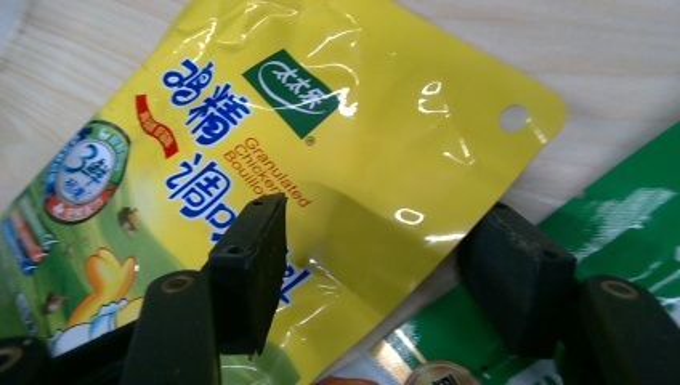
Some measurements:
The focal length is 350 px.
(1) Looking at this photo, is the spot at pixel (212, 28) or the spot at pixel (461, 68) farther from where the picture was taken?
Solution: It's the spot at pixel (212, 28).
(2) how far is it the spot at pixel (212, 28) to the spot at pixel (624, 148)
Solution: About 14.4 cm.
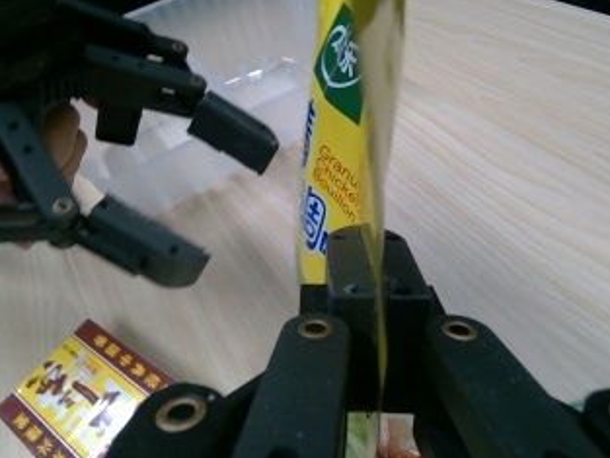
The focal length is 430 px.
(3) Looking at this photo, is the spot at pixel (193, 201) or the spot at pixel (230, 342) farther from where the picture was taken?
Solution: It's the spot at pixel (193, 201).
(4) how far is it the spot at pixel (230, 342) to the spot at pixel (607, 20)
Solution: About 44.4 cm.
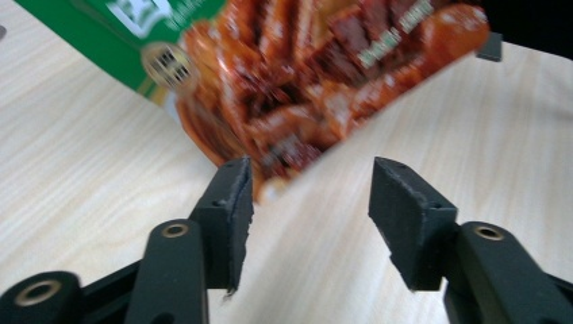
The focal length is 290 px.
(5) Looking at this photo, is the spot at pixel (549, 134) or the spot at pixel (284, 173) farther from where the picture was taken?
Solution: It's the spot at pixel (549, 134).
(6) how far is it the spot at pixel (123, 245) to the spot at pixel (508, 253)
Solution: About 17.5 cm.
